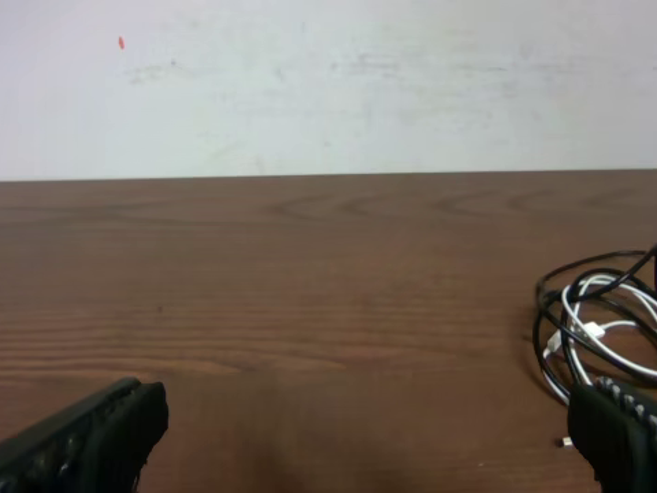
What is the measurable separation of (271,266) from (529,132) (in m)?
0.41

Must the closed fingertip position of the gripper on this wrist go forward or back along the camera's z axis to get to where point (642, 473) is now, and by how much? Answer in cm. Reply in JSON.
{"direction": "back", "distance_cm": 2.1}

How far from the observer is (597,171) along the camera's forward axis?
61.0 centimetres

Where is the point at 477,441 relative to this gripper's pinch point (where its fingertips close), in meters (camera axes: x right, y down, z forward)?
(0.082, 0.085, 0.168)

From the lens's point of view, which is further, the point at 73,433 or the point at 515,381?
the point at 515,381

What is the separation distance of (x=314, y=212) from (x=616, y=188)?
409 mm

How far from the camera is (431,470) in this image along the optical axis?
250 mm

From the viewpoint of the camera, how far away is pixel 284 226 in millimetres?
496

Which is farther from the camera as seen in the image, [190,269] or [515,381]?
[190,269]

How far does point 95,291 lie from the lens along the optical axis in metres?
0.41

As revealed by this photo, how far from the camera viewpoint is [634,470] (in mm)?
75

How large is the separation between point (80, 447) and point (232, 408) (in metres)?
0.23

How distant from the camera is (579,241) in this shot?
0.45 metres

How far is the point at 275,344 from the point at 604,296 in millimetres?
289

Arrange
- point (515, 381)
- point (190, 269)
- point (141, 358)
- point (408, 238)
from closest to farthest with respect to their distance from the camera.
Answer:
1. point (515, 381)
2. point (141, 358)
3. point (190, 269)
4. point (408, 238)

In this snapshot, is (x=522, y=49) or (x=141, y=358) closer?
(x=141, y=358)

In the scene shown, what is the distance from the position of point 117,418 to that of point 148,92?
0.55 metres

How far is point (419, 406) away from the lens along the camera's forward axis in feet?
0.94

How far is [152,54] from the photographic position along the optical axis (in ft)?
1.76

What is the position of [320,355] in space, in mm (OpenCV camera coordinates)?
(-5, 80, 331)

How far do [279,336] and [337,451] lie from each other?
109 mm

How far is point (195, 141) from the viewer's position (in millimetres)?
591

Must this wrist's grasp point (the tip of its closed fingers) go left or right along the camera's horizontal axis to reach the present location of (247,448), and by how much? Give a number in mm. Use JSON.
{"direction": "left", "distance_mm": 56}

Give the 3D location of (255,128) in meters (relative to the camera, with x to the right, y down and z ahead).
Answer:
(-0.092, -0.152, 0.583)

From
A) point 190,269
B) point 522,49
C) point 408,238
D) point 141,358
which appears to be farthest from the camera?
point 522,49

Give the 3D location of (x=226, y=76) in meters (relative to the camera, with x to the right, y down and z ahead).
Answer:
(-0.121, -0.206, 0.550)

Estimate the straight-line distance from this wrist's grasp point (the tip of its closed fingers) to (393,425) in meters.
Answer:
0.20
